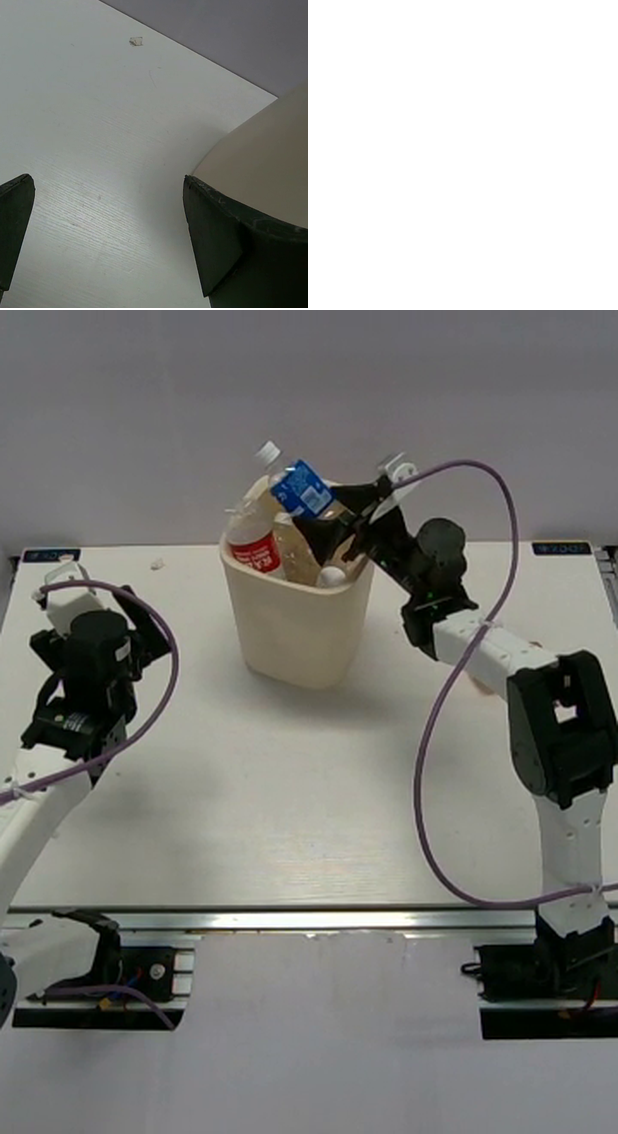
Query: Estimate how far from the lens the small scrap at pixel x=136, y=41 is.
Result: 51 cm.
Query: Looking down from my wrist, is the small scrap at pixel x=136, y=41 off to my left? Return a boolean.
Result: False
